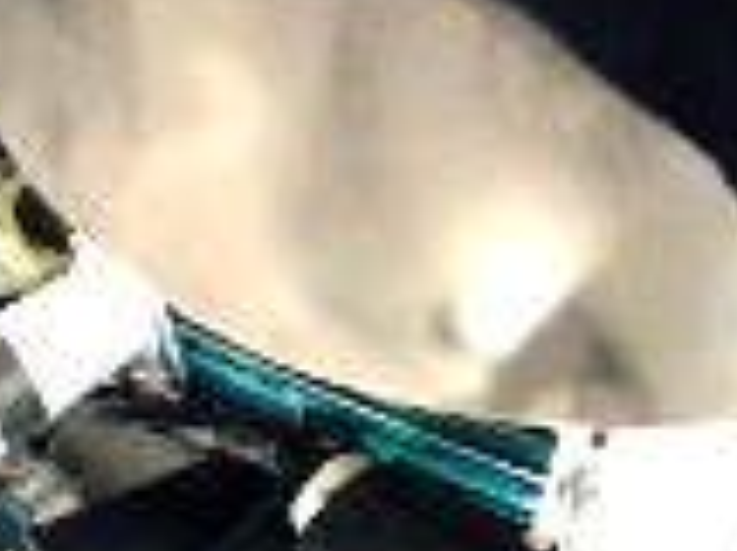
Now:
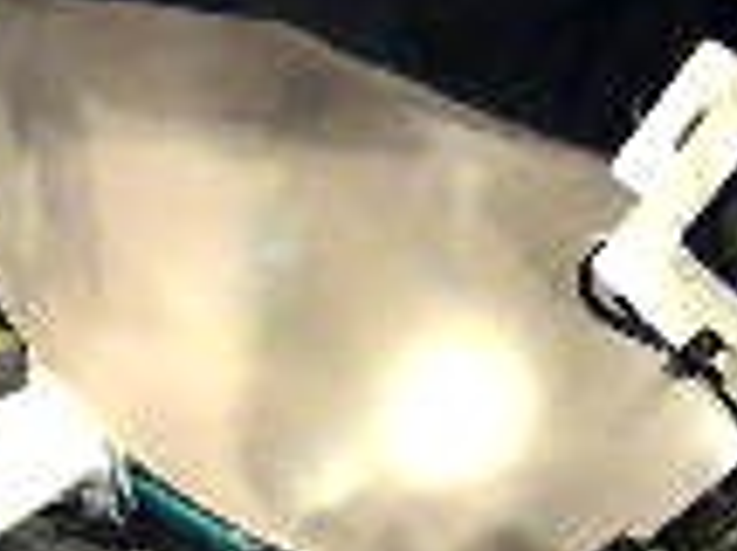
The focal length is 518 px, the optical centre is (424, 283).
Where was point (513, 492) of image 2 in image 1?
[578, 286]
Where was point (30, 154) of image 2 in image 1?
[58, 16]
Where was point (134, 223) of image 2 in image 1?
[168, 55]
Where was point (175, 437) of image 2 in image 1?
[224, 269]
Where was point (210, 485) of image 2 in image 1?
[262, 318]
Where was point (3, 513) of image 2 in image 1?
[54, 397]
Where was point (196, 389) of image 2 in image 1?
[244, 220]
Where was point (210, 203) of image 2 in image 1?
[245, 12]
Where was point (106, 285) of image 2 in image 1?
[144, 129]
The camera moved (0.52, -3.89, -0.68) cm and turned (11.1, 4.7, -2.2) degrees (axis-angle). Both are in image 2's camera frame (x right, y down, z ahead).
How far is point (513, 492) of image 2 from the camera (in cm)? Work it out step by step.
In image 1: (578, 286)
Lens distortion: too large to triangulate
Estimated depth ≈ 17.6 cm
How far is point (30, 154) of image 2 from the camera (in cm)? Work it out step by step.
In image 1: (58, 16)
Lens distortion: too large to triangulate
Estimated depth ≈ 24.9 cm
